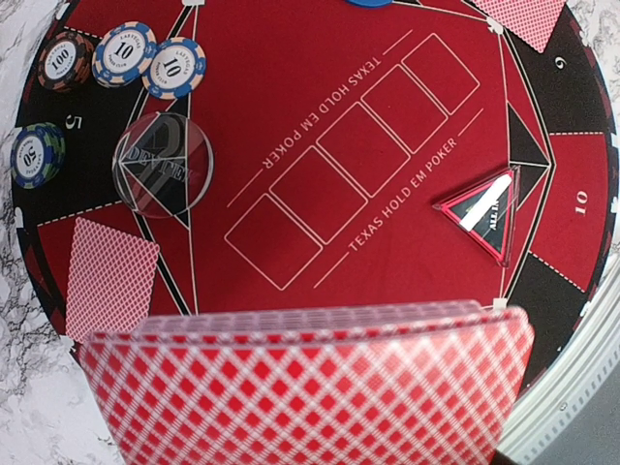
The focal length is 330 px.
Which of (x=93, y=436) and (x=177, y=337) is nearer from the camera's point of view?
(x=177, y=337)

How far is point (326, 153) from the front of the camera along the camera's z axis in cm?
17.9

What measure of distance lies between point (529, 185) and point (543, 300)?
92 mm

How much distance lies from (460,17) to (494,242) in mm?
156

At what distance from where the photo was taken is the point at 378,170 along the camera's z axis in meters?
0.183

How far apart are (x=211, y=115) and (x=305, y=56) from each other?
6.4 cm

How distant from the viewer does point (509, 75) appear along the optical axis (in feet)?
0.595

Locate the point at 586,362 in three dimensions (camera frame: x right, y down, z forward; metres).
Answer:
(0.273, 0.125, 0.235)

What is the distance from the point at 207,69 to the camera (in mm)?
165

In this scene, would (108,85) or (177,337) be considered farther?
(108,85)

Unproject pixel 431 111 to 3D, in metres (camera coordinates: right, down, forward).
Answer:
(0.070, -0.078, 0.181)

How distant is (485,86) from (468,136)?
0.040m

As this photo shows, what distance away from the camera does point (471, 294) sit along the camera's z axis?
202 mm

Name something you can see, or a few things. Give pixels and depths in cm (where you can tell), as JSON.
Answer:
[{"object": "triangular all-in marker", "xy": [484, 207], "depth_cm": 19.0}, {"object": "clear dealer disc", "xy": [162, 165]}]

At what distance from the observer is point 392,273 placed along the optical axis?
194 millimetres

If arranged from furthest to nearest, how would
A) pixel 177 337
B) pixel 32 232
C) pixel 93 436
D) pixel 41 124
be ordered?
pixel 93 436 > pixel 32 232 > pixel 41 124 > pixel 177 337

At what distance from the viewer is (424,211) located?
0.623ft

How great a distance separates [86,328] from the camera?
18.0 centimetres
